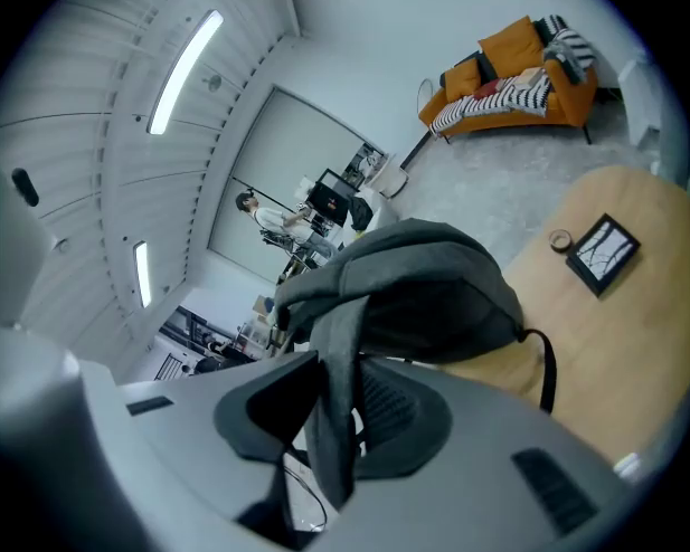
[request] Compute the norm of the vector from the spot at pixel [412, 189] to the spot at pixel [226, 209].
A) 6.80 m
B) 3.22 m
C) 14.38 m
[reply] B
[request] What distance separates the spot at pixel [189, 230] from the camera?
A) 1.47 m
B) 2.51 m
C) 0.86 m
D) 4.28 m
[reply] B
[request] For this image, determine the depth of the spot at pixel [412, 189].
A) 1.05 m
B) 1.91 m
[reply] B
